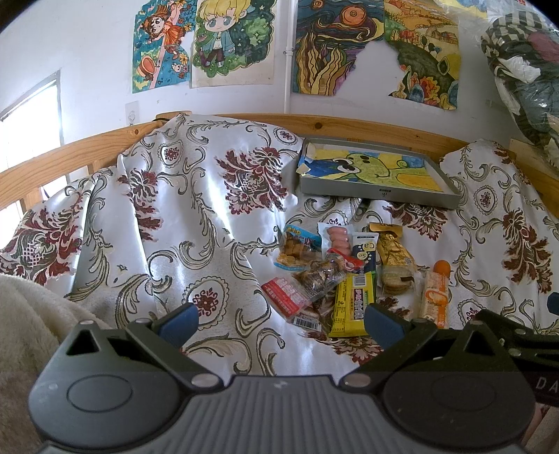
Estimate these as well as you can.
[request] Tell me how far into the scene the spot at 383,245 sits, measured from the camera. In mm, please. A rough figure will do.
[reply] 414 mm.
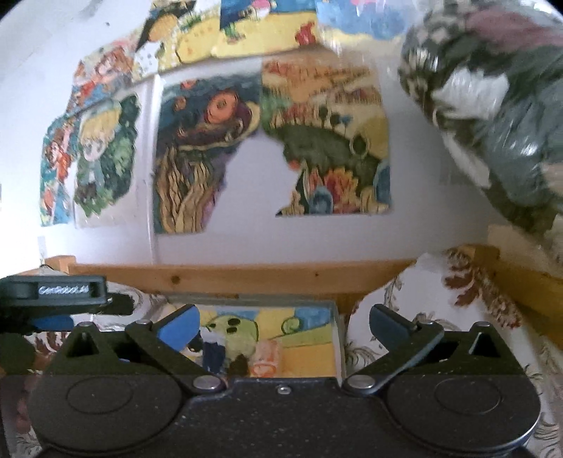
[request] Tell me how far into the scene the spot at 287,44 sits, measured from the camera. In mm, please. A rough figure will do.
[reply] 475 mm.
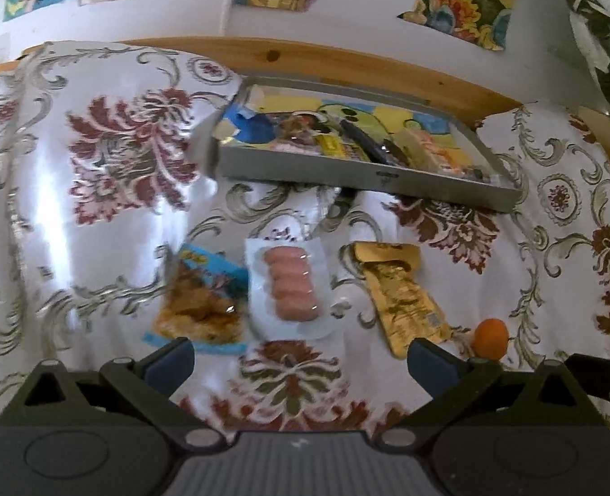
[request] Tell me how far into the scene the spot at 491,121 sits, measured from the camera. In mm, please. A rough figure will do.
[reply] 462 mm.
